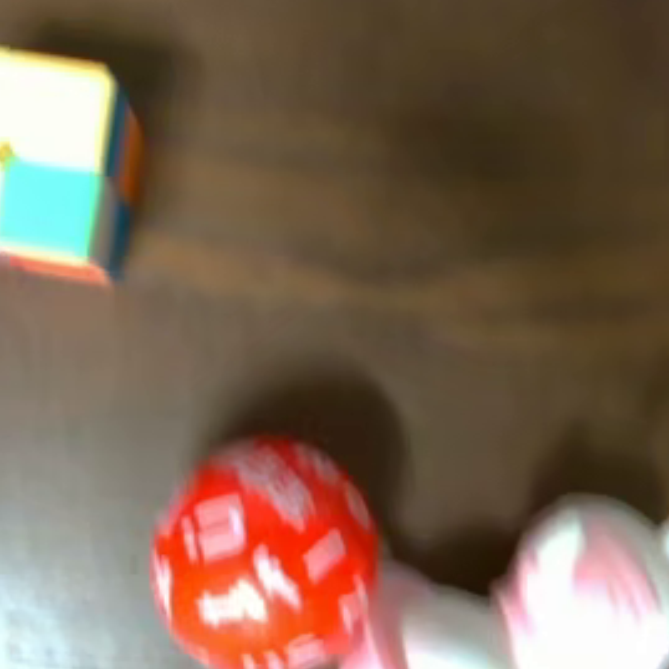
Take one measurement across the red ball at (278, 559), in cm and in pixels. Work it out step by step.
Real span ≈ 5.8 cm
Edge pixels: (152, 559), (376, 559)
Span in the image = 376 − 152 = 224 px
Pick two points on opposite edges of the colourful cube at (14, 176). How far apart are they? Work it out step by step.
Real span ≈ 5.2 cm
Edge pixels: (2, 253), (35, 52)
Span in the image = √((35 − 2)² + (253 − 52)²) = 204 px
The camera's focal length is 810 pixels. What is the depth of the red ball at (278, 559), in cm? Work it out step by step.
Depth = focal length × real span ÷ span in the image = 810 × 5.8 ÷ 224 = 21.0 cm
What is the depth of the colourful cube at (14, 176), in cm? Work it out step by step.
Depth = focal length × real span ÷ span in the image = 810 × 5.2 ÷ 204 = 20.6 cm
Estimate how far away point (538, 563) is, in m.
0.225
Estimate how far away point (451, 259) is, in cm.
26.4
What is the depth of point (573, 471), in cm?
26.9
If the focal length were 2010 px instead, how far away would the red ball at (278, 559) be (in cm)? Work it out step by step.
Depth = focal length × real span ÷ span in the image = 2010 × 5.8 ÷ 224 = 52.0 cm
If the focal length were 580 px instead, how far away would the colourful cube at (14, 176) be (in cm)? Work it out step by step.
Depth = focal length × real span ÷ span in the image = 580 × 5.2 ÷ 204 = 14.8 cm
